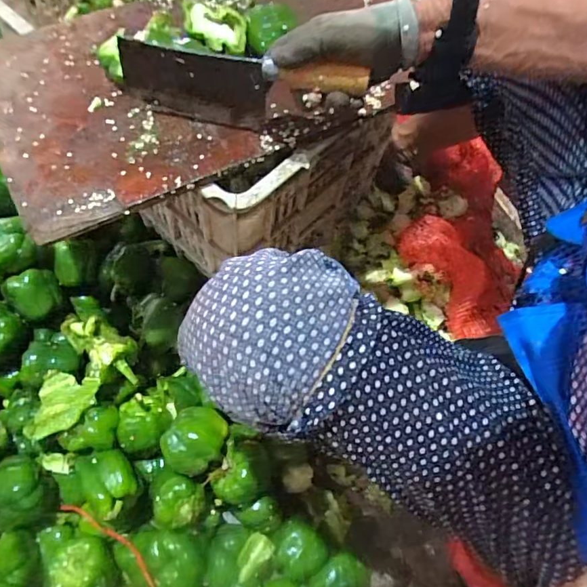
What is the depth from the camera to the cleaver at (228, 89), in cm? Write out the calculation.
Opposite edges: (119, 58), (368, 90)
True span across the view ≈ 25.2 cm
Span in the image = √((368 - 119)² + (90 - 58)²) = 251 px
Focal length ≈ 460 px
Depth = focal length · true span / span in the image = 460 · 25.2 / 251 = 46.2 cm
